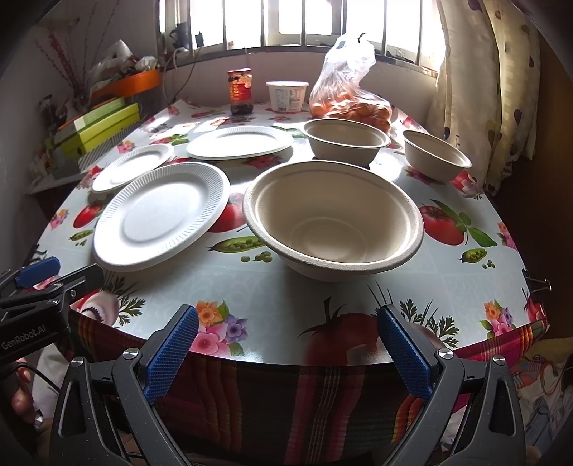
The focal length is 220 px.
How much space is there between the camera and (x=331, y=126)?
324 mm

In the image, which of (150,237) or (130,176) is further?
(130,176)

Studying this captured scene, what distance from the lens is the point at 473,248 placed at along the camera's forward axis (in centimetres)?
18.4

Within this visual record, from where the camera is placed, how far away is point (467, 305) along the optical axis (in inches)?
5.45

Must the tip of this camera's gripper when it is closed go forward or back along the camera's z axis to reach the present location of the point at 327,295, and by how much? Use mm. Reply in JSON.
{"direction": "forward", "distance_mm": 27}

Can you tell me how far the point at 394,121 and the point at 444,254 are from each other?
487 millimetres

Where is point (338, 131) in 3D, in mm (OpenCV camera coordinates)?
(88, -187, 326)

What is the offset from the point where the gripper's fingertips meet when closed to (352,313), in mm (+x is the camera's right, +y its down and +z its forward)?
(46, 12, 15)

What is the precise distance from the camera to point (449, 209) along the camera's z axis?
0.233 m

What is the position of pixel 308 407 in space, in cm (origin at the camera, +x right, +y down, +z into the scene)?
(1.5, 10.6, 11.4)

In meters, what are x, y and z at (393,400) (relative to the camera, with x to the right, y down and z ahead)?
(0.073, 0.105, 0.108)

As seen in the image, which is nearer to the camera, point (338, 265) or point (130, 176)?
point (338, 265)

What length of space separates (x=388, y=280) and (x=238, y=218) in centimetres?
15.2

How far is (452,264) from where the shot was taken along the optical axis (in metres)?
0.171

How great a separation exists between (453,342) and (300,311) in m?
0.124

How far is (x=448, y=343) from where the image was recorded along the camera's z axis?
0.388 feet

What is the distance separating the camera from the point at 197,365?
4.66 inches

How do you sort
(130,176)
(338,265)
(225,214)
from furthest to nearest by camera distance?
(130,176)
(225,214)
(338,265)

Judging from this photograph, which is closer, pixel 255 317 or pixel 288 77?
pixel 255 317

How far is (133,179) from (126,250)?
0.523ft

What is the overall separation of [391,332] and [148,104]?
0.987 m

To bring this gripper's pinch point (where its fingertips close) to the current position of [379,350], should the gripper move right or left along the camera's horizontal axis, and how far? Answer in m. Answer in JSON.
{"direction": "right", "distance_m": 0.059}

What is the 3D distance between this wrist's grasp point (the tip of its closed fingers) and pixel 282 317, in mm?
20

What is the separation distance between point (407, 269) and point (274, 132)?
327 mm

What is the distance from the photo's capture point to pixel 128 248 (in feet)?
0.599

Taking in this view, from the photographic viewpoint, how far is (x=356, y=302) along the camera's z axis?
5.95 inches

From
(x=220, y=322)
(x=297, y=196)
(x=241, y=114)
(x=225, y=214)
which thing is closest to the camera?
(x=220, y=322)
